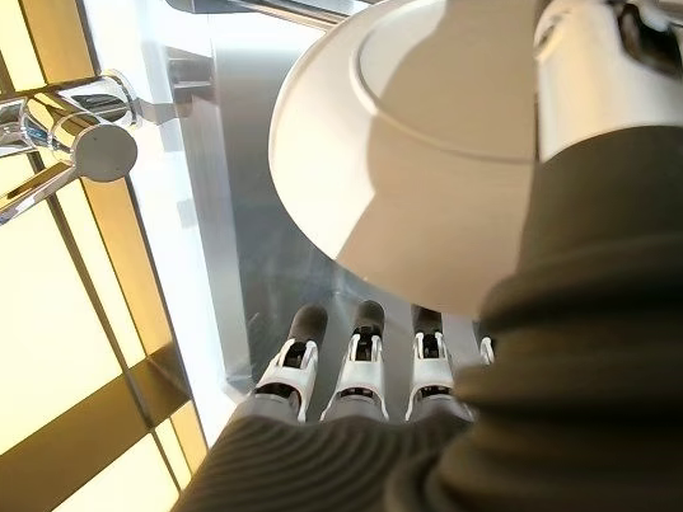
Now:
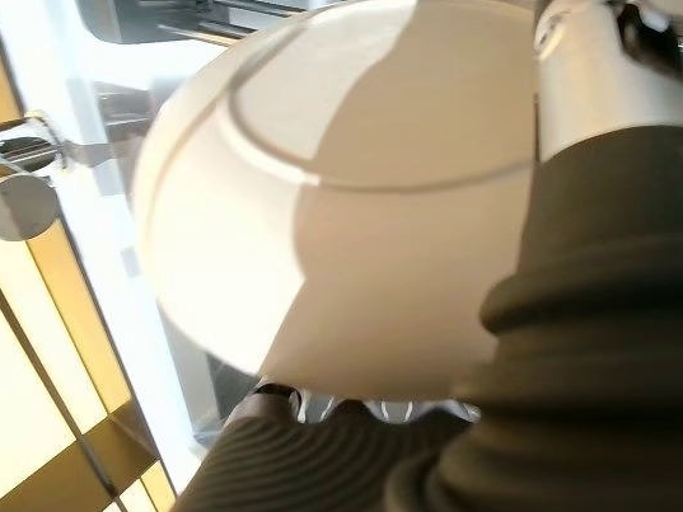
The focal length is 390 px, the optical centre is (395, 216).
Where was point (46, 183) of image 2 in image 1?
[128, 133]
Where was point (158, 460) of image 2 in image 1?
[190, 400]
